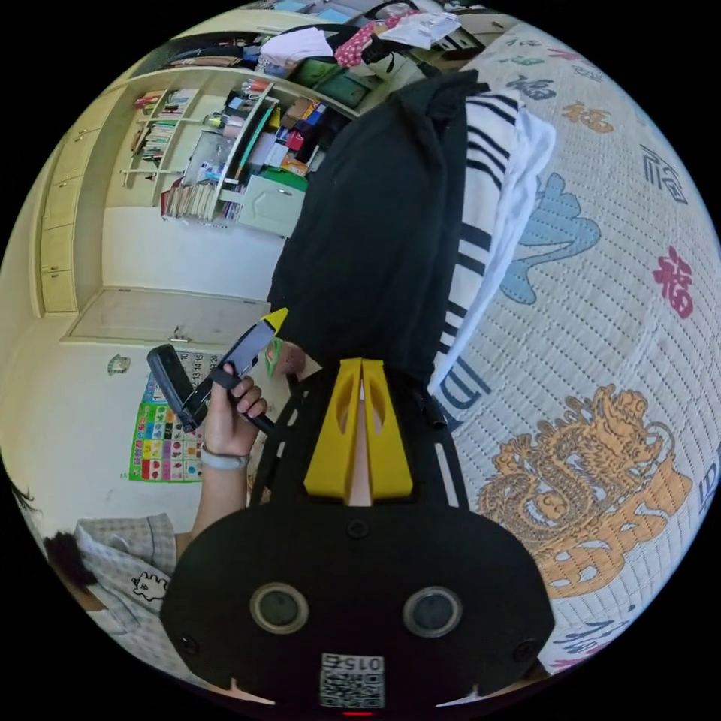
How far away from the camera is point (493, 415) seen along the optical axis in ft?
0.535

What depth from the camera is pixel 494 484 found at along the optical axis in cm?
15.3

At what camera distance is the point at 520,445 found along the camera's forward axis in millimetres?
143

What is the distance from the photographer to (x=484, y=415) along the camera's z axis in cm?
16.9

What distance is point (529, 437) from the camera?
0.137m
